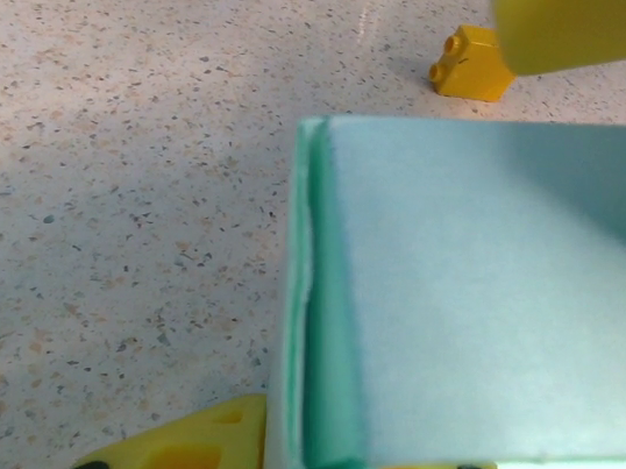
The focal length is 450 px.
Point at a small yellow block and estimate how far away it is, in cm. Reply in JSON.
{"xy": [470, 70], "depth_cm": 23.0}
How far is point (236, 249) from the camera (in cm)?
16.0
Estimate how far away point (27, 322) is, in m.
0.130
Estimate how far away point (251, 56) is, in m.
0.223
